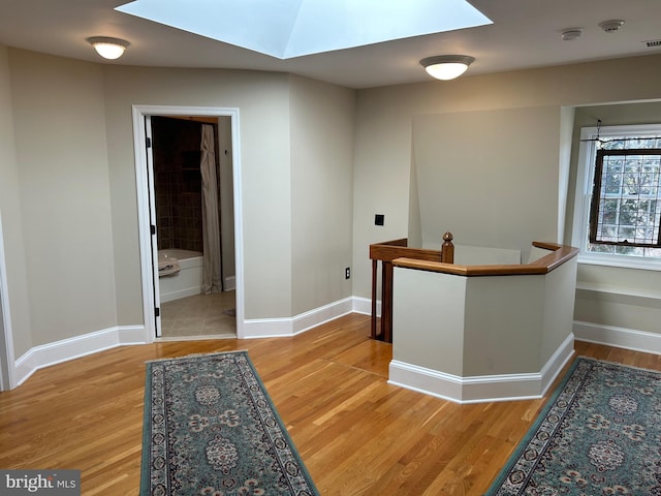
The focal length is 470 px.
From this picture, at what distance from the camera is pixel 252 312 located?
4.43m

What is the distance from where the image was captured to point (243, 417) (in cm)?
293

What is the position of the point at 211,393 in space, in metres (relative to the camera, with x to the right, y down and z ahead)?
(-0.83, 1.01, 3.26)

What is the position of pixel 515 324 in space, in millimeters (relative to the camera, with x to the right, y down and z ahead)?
(1243, 516, 3150)

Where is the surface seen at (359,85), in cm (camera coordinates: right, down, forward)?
(30, -165, 477)

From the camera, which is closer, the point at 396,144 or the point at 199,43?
the point at 199,43

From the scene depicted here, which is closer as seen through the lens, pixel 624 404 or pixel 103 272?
pixel 624 404

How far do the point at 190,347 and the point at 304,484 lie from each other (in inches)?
85.9

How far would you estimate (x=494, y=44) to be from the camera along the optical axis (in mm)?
3201

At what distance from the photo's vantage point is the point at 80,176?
388cm

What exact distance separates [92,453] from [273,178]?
8.47 feet

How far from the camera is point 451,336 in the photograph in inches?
124

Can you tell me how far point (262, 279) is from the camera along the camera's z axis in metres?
4.41

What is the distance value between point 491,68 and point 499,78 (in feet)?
0.71

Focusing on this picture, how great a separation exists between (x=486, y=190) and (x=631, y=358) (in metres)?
1.86

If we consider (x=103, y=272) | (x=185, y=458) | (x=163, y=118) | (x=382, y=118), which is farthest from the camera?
(x=163, y=118)

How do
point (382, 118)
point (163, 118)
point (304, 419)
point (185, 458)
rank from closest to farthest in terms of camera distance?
1. point (185, 458)
2. point (304, 419)
3. point (382, 118)
4. point (163, 118)

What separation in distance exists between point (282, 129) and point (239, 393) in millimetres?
2316

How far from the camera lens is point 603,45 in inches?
128

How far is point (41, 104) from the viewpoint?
362 centimetres

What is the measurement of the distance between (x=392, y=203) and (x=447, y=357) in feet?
6.93

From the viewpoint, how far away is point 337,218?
5008mm
